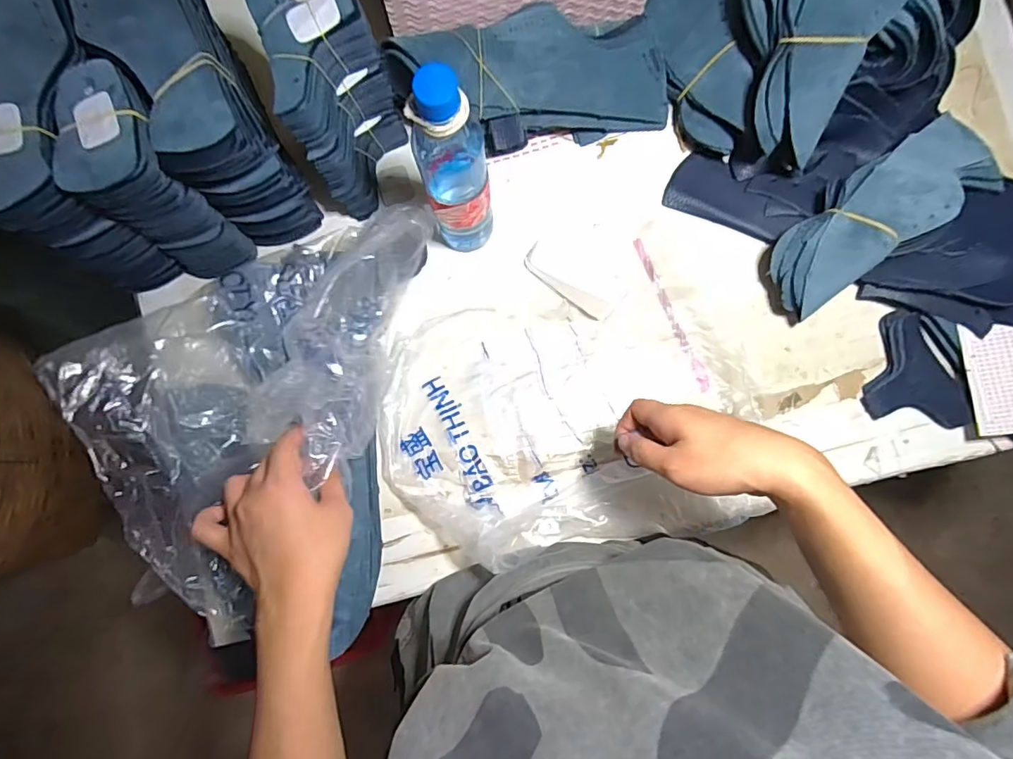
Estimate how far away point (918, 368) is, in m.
0.51
